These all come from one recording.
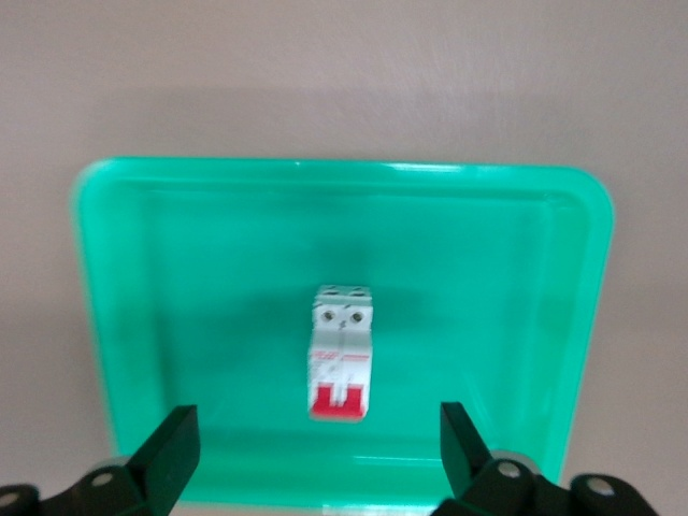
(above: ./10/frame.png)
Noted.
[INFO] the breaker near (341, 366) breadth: 36 millimeters
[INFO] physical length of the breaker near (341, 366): 88 millimeters
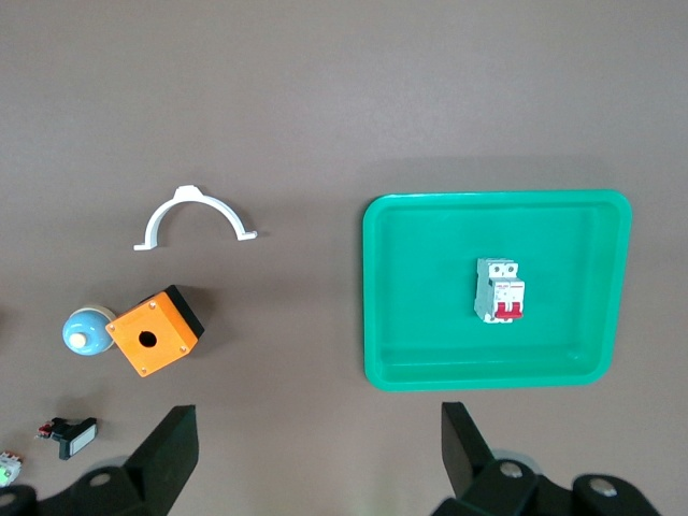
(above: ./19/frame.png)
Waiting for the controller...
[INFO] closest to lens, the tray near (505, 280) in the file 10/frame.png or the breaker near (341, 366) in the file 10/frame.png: The breaker
